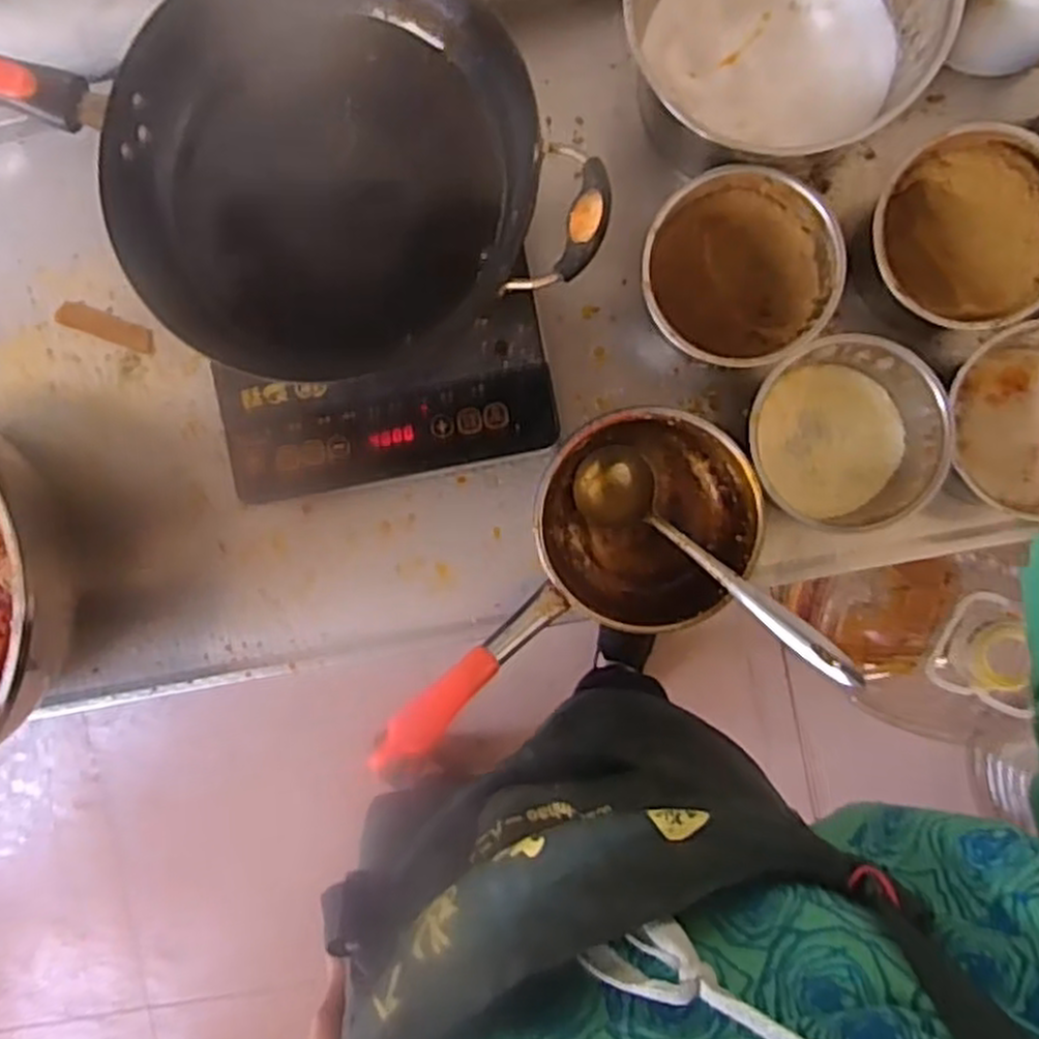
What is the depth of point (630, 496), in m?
0.620
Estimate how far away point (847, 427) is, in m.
0.630
